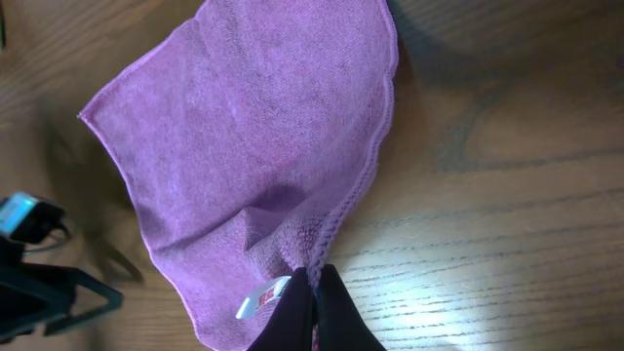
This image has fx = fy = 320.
Operator: depth of the surface at 19,57
Use inches. Tell me briefly.
Robot: Somewhere near 16.3 inches.
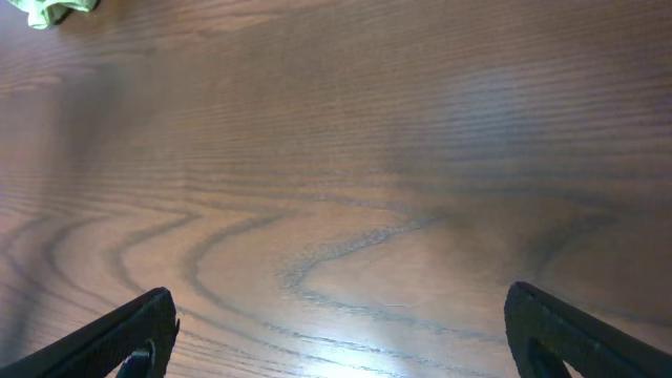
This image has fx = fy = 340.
Operator: depth of the surface at 39,229
Use inches. Tell me briefly.
Robot: Somewhere near 15.0 inches.
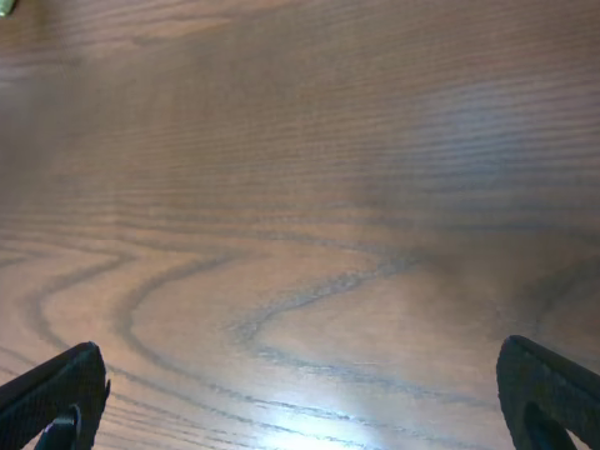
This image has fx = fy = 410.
Operator: depth of the surface at 256,85
Use inches. Tell me briefly.
Robot: Somewhere near 10.8 inches.
